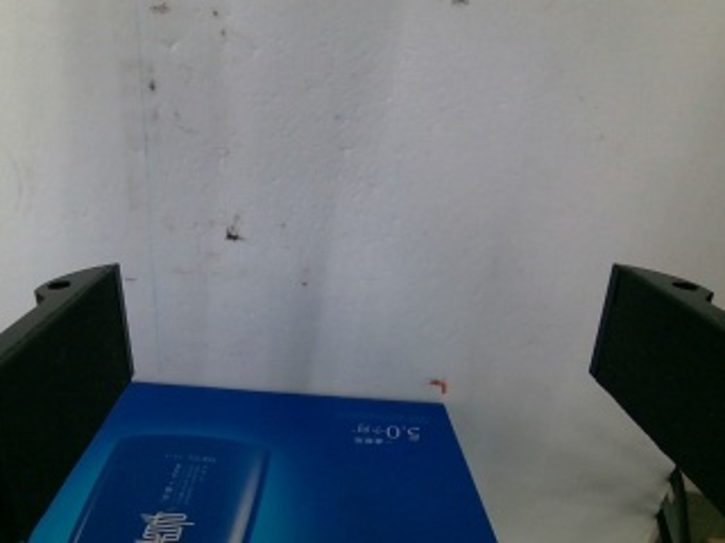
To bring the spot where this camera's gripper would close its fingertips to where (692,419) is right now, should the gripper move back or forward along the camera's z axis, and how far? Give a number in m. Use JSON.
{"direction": "back", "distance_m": 0.032}

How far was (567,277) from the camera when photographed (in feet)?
0.831

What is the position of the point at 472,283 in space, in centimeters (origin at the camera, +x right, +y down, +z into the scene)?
(5.4, 0.6, 25.0)

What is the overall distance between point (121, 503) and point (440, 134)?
0.662ft

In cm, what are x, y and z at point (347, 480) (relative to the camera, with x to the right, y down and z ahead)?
(-0.7, 8.7, 20.4)

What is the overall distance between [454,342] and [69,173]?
0.206 metres

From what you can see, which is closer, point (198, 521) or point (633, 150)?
point (198, 521)

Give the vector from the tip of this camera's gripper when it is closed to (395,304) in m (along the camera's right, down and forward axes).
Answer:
(0.016, 0.010, 0.136)

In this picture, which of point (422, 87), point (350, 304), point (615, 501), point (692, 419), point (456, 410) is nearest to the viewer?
point (692, 419)

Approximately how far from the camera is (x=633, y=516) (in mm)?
303

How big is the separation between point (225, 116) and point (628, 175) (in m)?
0.189

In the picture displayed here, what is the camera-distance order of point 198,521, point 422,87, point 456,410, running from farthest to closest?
point 456,410
point 422,87
point 198,521

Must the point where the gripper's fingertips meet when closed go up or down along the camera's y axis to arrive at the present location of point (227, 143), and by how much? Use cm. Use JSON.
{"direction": "up", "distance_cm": 6.5}

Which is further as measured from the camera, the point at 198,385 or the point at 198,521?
the point at 198,385

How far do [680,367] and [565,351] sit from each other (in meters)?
0.192

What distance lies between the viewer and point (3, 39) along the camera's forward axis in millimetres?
197

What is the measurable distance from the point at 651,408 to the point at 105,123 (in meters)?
0.225

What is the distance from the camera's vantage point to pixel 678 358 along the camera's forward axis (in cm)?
8.3

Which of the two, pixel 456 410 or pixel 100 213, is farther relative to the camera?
pixel 456 410

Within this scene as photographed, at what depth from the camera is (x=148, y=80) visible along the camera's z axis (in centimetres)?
20.7

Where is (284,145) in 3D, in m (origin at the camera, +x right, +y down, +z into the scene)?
(-0.036, -0.057, 0.222)

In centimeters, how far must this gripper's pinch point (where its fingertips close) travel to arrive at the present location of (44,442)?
6.8

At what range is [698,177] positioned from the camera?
24.5 centimetres

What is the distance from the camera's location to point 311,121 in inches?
8.64

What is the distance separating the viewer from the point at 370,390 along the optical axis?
26.2cm

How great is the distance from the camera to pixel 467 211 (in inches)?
9.39

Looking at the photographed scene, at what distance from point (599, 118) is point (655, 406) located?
0.179 metres
